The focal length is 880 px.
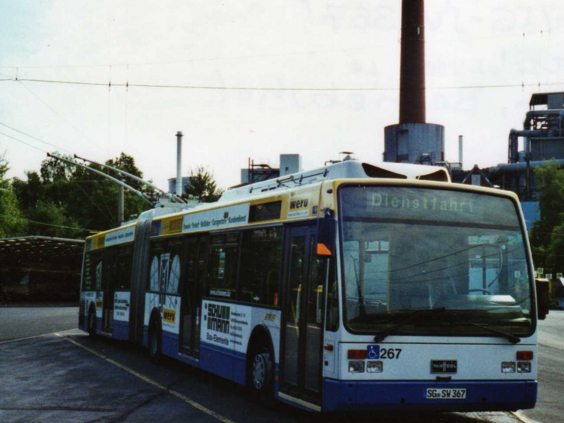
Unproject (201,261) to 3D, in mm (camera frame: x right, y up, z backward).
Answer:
(-1279, -792, -14023)

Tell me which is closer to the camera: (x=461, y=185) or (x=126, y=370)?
(x=461, y=185)

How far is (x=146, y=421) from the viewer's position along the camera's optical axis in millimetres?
9682

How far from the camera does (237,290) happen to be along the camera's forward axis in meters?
12.0

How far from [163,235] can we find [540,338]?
1402 centimetres

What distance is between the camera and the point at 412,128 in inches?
2209

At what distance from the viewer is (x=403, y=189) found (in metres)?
9.34

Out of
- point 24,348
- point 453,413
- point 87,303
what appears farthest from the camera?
point 87,303

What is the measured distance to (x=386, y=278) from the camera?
8786mm

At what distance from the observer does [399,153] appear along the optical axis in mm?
63013

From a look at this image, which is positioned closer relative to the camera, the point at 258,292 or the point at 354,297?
the point at 354,297

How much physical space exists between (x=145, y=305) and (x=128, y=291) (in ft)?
5.82

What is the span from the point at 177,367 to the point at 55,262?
50.6m

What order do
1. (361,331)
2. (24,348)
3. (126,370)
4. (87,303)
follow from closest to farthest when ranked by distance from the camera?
(361,331) < (126,370) < (24,348) < (87,303)

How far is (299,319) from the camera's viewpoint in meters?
9.74

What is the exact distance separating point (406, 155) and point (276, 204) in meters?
52.1

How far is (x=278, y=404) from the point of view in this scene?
11.0m

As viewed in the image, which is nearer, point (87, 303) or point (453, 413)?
point (453, 413)

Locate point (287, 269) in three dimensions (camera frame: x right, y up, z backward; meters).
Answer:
(0.06, -0.69, -10.34)

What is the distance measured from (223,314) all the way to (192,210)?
2.95 m

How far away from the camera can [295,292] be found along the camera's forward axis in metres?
9.95

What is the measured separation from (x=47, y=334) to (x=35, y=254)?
1404 inches

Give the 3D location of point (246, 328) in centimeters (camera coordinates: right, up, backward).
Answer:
(-47, -155, -1155)
